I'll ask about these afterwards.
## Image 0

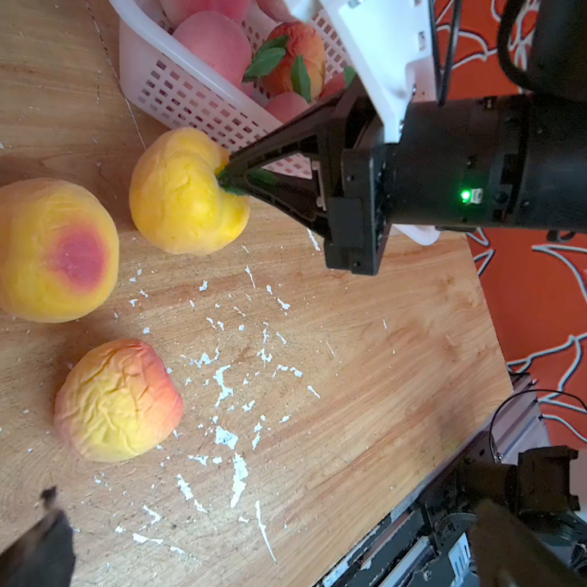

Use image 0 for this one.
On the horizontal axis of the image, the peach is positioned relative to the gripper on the left.
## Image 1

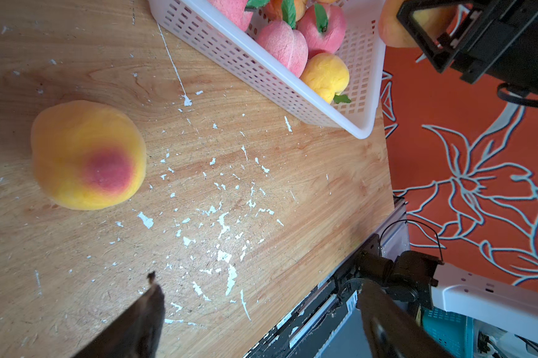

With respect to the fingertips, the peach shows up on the left side of the frame.
